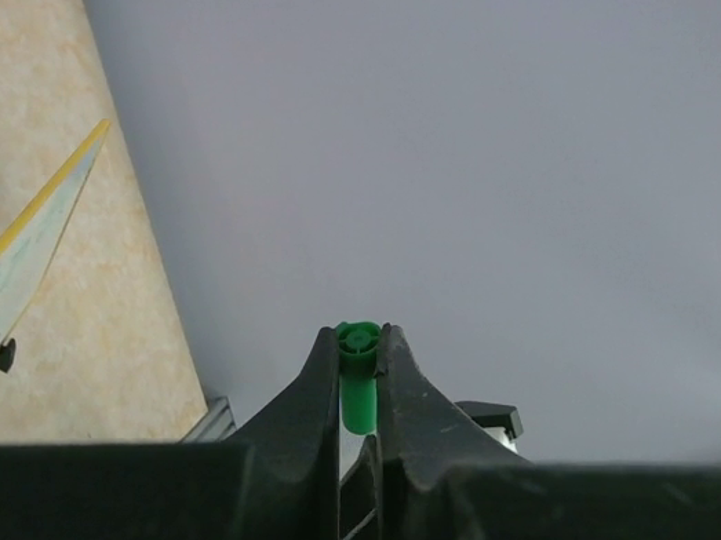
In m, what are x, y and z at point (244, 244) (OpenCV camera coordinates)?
(-0.182, -0.040, 0.935)

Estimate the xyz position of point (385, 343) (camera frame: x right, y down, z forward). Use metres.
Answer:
(0.005, 0.016, 0.126)

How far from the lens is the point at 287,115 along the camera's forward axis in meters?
0.899

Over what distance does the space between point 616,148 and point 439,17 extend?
31.3 cm

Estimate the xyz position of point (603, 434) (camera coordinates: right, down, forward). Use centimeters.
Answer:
(37.2, 25.3, 91.3)

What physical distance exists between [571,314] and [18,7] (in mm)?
832

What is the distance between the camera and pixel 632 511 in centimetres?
3.1

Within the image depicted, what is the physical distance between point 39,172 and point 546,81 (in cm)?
66.3

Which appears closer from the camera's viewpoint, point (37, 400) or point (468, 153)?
point (37, 400)

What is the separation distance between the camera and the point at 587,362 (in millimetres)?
894

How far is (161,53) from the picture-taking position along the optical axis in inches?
35.67

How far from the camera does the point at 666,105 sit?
2.674 ft

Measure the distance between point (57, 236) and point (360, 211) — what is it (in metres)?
0.481

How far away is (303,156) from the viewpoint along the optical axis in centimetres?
90.4

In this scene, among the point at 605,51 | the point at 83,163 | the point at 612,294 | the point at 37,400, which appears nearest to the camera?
the point at 83,163

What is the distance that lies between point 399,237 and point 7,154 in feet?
1.701

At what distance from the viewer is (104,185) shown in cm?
78.5

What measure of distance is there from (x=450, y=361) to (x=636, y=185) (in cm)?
37.3

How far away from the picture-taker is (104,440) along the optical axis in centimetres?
65.6

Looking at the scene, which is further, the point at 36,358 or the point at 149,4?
the point at 149,4

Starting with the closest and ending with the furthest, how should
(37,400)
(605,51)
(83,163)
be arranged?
1. (83,163)
2. (37,400)
3. (605,51)

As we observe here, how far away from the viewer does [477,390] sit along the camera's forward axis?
0.918 m
